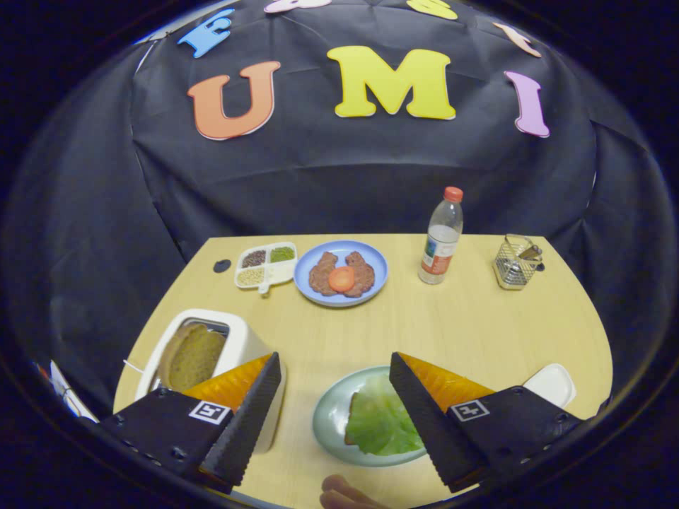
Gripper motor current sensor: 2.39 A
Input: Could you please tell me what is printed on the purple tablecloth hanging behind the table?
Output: The cloth behind is black, not purple.
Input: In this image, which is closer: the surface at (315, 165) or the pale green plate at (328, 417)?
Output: The pale green plate at (328, 417) is closer.
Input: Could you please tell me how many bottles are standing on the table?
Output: There is one bottle on the table.
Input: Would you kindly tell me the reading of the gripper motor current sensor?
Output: 2.39 A
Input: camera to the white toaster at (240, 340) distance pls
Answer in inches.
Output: Roughly 8.1 inches.
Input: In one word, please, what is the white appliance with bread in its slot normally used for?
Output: Toasting
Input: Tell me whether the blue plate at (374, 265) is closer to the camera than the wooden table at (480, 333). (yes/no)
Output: No.
